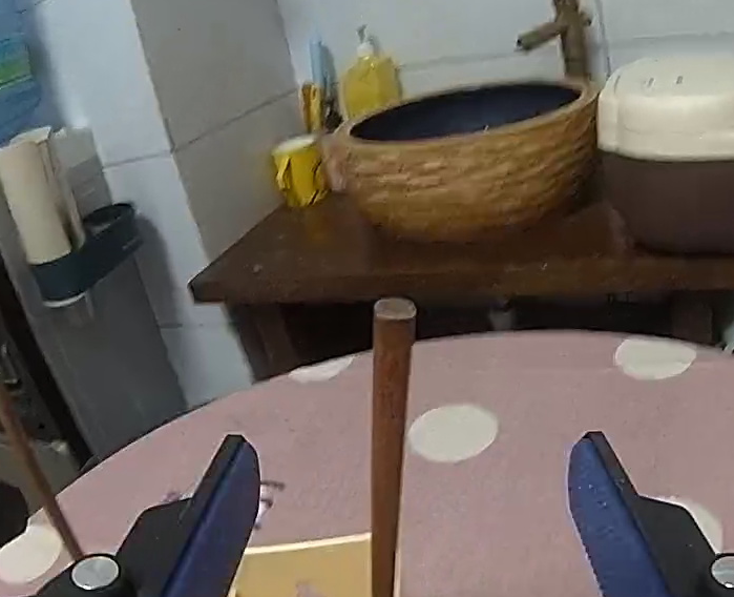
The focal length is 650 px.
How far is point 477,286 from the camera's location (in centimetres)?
75.3

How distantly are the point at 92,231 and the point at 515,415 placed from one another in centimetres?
65.2

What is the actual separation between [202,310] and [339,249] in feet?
0.932

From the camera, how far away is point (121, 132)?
0.924 m

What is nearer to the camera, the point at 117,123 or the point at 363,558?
the point at 363,558

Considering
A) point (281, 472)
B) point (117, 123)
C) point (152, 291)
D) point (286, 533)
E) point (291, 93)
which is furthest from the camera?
point (291, 93)

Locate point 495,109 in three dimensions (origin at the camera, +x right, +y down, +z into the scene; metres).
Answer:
(0.201, -0.300, 0.983)

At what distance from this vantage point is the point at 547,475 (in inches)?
16.95

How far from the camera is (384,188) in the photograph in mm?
793

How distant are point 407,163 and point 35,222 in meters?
0.495

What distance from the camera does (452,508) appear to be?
0.428 metres

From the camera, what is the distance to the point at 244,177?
1.067 metres

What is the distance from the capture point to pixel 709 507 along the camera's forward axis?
359 millimetres

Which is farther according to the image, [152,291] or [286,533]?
[152,291]

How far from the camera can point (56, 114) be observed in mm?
955

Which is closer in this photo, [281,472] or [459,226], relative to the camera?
[281,472]

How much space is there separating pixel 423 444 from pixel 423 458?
0.018 metres

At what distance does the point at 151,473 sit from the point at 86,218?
53.4cm

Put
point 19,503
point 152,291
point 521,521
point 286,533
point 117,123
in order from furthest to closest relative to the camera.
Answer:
1. point 152,291
2. point 117,123
3. point 286,533
4. point 521,521
5. point 19,503

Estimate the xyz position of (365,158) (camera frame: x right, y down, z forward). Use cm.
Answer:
(-0.2, -17.3, 78.7)

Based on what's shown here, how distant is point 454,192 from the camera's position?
751 millimetres

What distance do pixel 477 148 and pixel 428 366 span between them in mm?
273

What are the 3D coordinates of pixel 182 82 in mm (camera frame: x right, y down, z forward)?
(-285, -325, 919)
